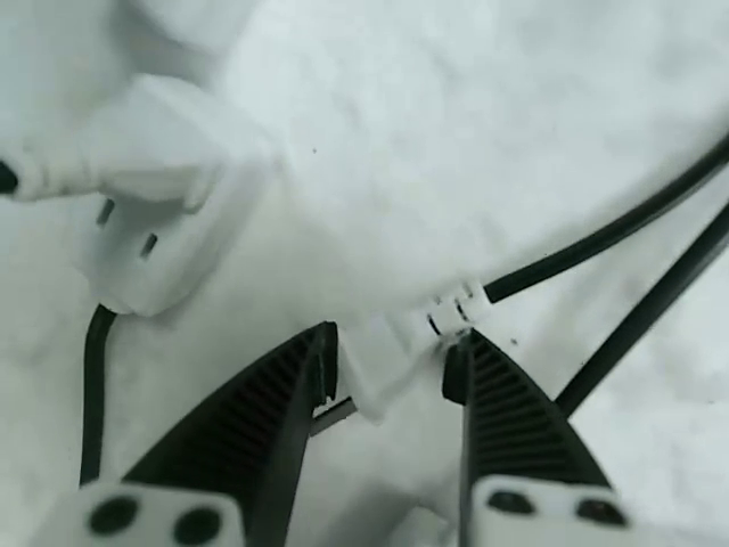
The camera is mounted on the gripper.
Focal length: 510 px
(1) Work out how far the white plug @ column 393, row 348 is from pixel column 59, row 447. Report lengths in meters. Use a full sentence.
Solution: The estimated distance from pixel column 59, row 447 to the white plug @ column 393, row 348 is 0.112 m.
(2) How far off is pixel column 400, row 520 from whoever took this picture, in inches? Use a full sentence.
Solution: The range from the camera to pixel column 400, row 520 is 5.7 in.
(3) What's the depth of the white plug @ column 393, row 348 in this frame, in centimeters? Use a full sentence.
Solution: The white plug @ column 393, row 348 is at a depth of 12.7 cm.
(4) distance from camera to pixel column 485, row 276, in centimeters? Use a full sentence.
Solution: Measured from the camera, pixel column 485, row 276 is 11.9 cm away.
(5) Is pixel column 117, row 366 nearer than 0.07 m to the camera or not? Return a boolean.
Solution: False
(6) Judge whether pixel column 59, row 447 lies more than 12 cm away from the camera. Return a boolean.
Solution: True
